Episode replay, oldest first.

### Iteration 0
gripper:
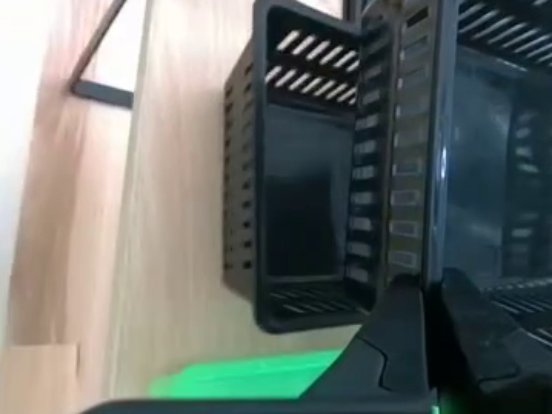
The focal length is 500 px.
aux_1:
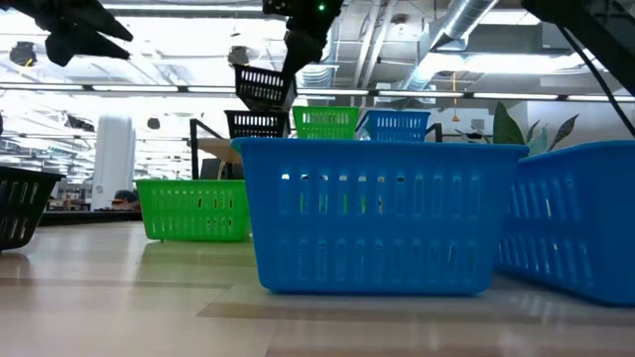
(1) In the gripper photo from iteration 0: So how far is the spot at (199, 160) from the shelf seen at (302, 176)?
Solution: They're about 44 mm apart.
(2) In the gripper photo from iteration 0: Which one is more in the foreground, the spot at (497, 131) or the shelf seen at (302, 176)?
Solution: That would be the spot at (497, 131).

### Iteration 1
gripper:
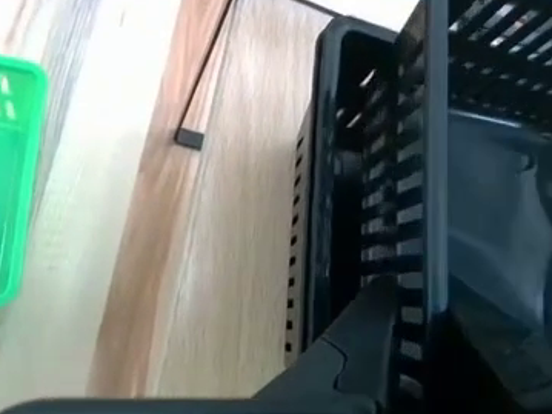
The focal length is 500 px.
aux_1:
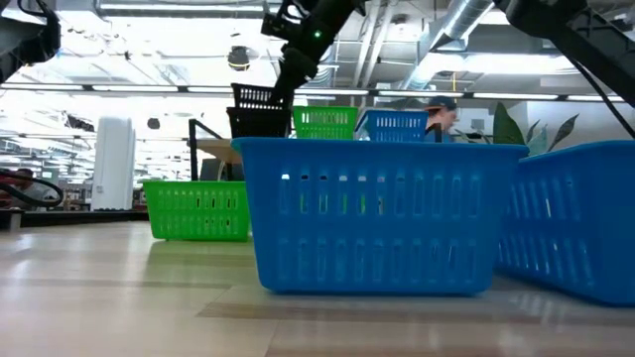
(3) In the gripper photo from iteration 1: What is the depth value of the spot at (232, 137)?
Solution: Approximately 189 mm.
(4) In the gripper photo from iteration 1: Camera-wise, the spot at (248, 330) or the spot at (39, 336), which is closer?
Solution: The closer one is the spot at (248, 330).
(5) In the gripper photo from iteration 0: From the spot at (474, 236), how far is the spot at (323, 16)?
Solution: Just about 98 mm.
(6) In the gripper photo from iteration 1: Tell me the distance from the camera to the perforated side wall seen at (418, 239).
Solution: 97 mm.
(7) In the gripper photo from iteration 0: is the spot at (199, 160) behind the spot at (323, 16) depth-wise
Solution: Yes.
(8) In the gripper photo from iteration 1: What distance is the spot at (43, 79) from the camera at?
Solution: Approximately 268 mm.
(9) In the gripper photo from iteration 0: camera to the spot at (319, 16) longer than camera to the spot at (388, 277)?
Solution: Yes.
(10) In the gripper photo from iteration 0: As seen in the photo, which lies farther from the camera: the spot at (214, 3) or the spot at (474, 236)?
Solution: That would be the spot at (214, 3).
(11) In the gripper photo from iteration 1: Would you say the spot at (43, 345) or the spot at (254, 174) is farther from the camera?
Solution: That would be the spot at (43, 345).
